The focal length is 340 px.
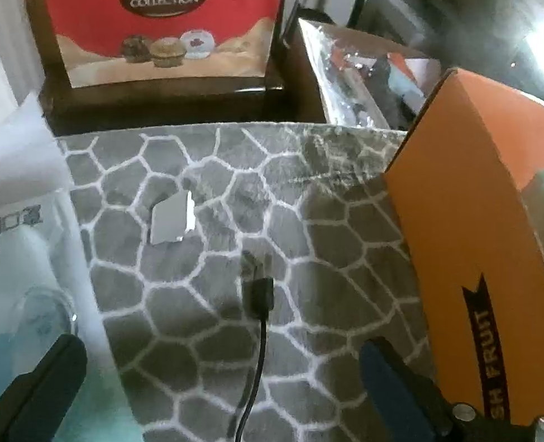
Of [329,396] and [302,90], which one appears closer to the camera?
[329,396]

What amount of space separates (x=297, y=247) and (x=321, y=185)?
0.05m

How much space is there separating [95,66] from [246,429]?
0.53 metres

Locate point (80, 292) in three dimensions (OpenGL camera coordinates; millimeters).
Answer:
(-88, -32, -139)

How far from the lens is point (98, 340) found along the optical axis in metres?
0.13

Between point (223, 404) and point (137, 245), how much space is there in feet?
0.30

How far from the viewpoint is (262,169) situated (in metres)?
0.21

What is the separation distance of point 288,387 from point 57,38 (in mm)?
518

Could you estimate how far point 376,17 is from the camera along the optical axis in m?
0.85

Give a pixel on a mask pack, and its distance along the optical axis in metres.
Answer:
[1, 308], 0.118 metres

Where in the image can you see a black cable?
(262, 298)

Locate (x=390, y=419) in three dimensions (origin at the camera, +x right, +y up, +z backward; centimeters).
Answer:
(3.6, -5.6, -8.4)

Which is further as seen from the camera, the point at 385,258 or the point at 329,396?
the point at 385,258

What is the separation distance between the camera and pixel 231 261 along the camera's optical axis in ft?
0.58

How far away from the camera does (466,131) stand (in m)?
0.14

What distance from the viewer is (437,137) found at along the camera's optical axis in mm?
169

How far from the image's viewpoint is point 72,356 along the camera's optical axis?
8.8cm

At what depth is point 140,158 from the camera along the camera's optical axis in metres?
0.20

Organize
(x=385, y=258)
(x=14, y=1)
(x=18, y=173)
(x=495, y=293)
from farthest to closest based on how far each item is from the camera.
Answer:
(x=14, y=1), (x=385, y=258), (x=18, y=173), (x=495, y=293)
